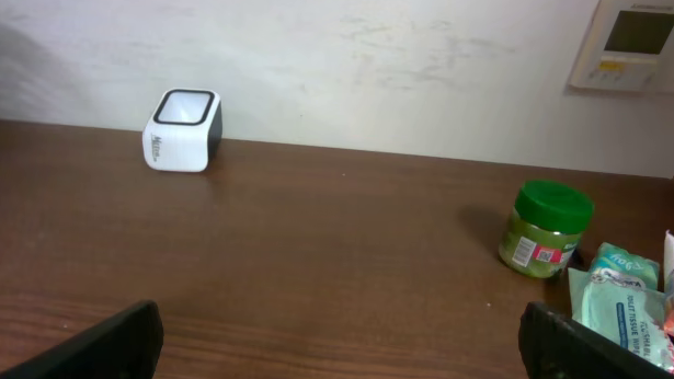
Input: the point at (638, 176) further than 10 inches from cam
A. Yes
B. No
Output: A.
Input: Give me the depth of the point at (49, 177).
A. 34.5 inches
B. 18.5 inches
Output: B.
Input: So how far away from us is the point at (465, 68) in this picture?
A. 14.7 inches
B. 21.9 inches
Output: B.
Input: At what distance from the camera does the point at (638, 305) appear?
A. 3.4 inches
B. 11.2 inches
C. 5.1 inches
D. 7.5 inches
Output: B.
